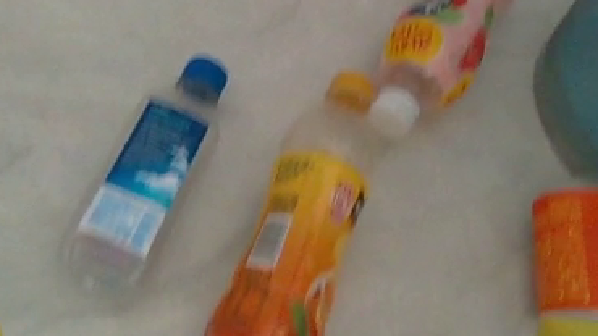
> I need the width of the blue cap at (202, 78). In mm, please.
~29 mm
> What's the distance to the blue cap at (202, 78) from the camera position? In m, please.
~0.420 m
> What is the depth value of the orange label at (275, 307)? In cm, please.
~33.1 cm
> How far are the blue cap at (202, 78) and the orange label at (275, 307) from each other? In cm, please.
~16.0 cm
